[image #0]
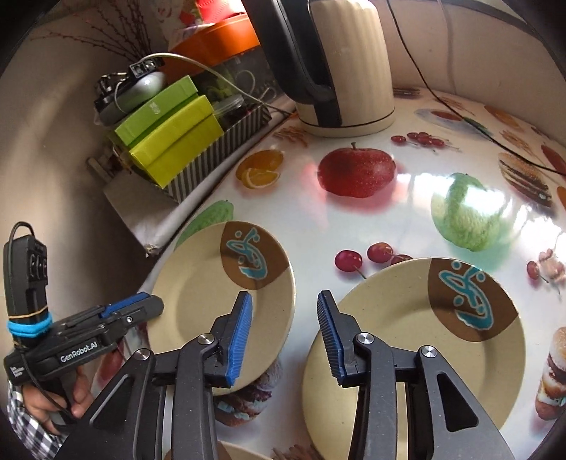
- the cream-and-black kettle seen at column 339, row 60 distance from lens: 16.2 cm.
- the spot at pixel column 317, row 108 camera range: 22.3 cm.
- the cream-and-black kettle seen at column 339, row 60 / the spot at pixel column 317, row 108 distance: 7.0 cm.
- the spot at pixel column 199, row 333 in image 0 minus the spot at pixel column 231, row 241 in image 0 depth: -2.9 cm.
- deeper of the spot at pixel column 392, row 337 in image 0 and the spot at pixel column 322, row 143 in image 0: The spot at pixel column 322, row 143 in image 0.
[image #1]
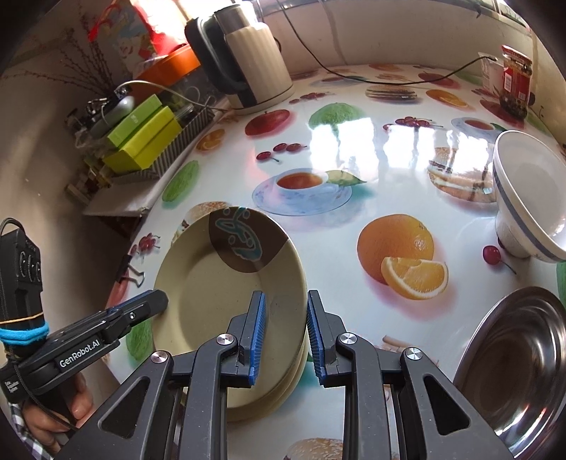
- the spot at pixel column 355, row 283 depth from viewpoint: 15.4 cm.
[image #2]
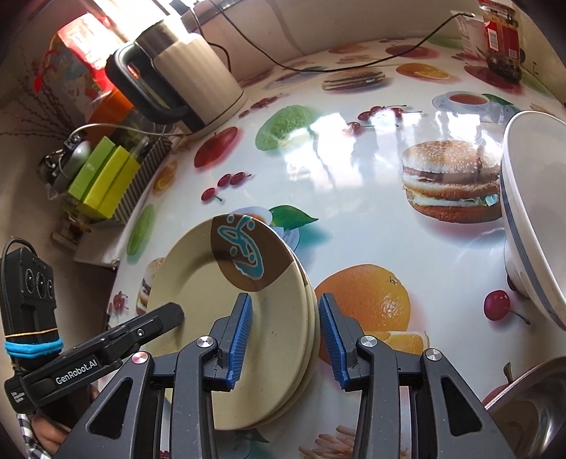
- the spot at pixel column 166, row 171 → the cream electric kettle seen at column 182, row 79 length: 17.1 cm.
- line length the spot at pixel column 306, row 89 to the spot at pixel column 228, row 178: 18.5 cm.
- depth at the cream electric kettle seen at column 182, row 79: 26.5 cm.
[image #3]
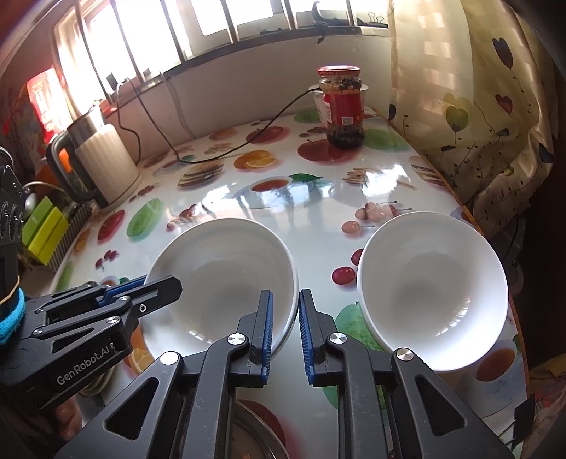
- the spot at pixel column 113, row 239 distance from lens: 31.0 cm.
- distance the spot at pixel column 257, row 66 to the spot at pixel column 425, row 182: 44.0 cm.
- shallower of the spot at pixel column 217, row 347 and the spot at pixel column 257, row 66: The spot at pixel column 217, row 347.
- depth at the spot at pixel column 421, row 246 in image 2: 11.8 cm.
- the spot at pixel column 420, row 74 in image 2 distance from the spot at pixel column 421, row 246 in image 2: 25.5 cm.
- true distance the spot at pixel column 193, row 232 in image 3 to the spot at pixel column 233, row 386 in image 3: 11.8 cm.
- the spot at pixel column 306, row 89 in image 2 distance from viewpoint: 28.3 cm.
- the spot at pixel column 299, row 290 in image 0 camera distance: 15.8 cm.
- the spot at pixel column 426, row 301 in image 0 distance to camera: 10.9 cm.
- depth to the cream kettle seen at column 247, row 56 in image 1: 27.9 cm.
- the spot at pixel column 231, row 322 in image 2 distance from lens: 9.1 cm.
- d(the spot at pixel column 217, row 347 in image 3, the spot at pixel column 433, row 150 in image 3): 49.5 cm.
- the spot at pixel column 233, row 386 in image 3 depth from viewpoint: 6.3 cm.
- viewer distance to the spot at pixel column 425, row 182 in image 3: 23.5 cm.
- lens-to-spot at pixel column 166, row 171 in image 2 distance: 36.2 cm.
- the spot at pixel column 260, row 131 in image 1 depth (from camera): 32.1 cm.
